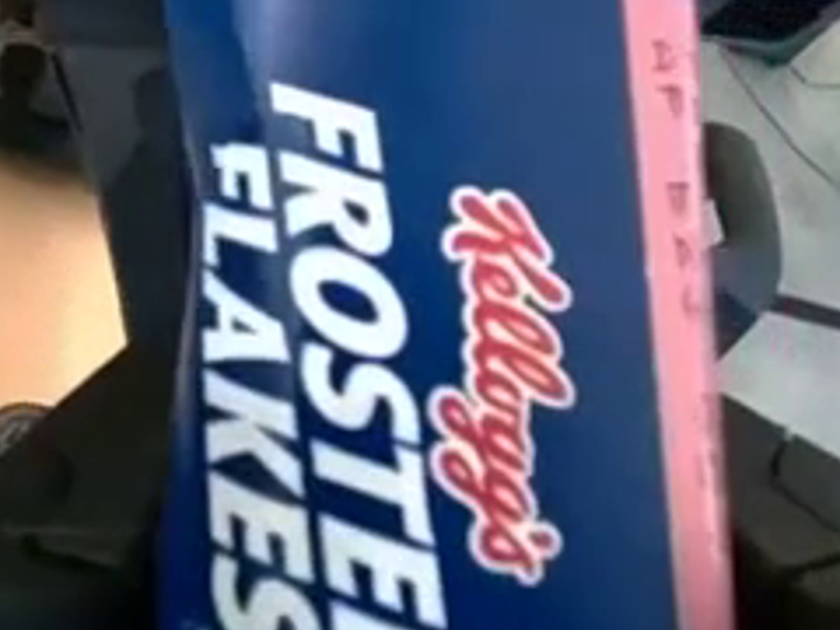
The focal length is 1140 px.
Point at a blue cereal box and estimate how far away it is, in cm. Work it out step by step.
Location: (425, 330)
Endpoints: (187, 324), (712, 319)
Apparent size = √((712 − 187)² + (324 − 319)²) = 525 px
Physical size ≈ 3.0 cm
Depth = focal length × physical size ÷ apparent size = 1140 × 3.0 ÷ 525 = 6.5 cm
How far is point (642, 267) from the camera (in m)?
0.064
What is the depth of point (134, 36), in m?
0.153
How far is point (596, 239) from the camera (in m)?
0.064
